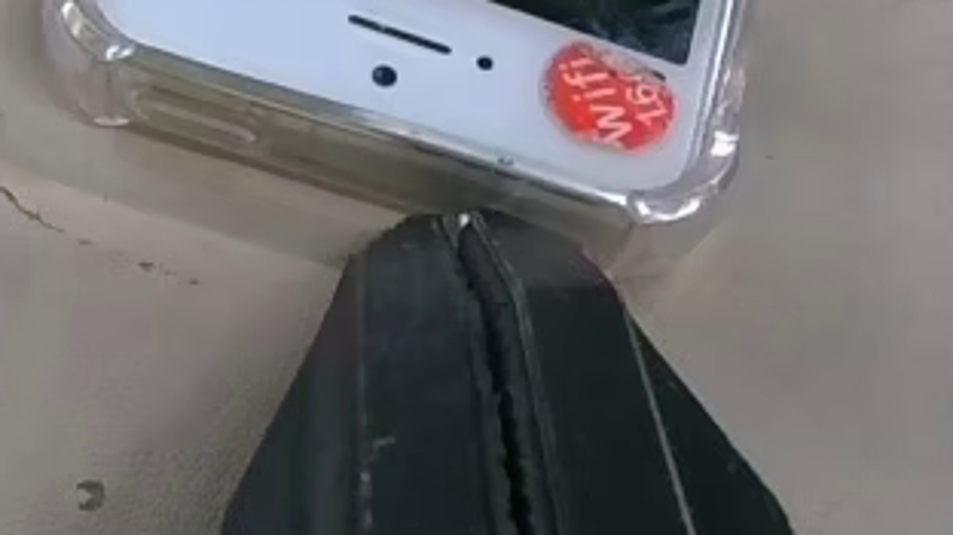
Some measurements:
### How far off is the red sticker from whoever took this picture? Answer in a sentence.
In this image, the depth of the red sticker is roughly 4.0 inches.

### I'm curious how wide the red sticker is. Answer in a sentence.
The red sticker has a width of 0.4 inches.

